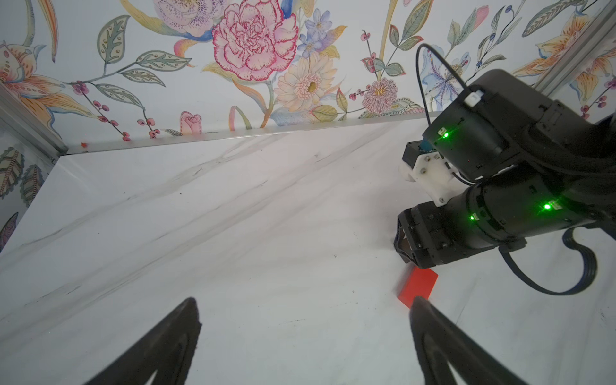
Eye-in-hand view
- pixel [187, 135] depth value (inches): 20
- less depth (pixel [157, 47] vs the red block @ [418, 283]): red block @ [418, 283]
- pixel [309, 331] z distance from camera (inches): 11
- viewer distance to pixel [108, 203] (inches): 15
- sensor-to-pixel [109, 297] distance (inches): 11
